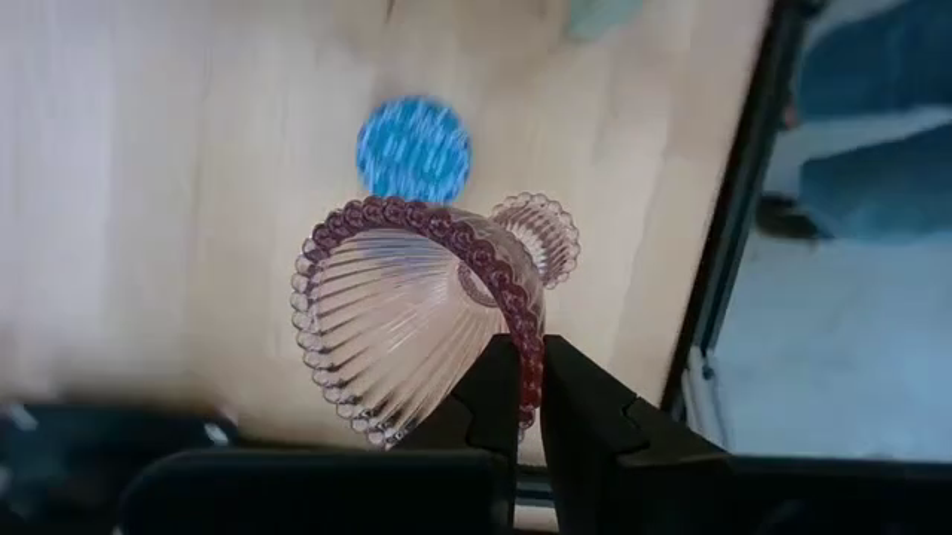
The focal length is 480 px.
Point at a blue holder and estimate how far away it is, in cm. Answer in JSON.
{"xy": [414, 149], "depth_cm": 25.8}
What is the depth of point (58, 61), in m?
0.256
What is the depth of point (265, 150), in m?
0.282
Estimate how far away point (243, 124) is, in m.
0.277
